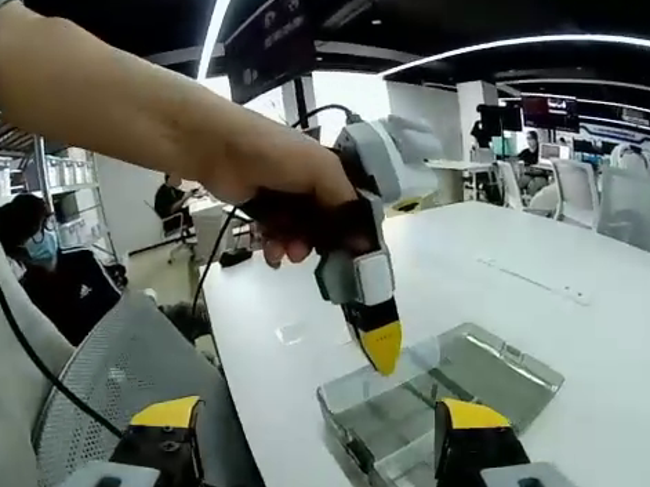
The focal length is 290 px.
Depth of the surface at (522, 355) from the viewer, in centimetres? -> Somewhere near 27.4 cm.
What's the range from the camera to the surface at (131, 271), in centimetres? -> About 331.3 cm.
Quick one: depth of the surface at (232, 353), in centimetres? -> It's roughly 39.4 cm from the lens.
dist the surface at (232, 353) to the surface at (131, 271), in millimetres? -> Somewhere around 3832 mm.
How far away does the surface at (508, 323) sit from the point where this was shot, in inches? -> 14.8 in, roughly.
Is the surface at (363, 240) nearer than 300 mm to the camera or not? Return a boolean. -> True
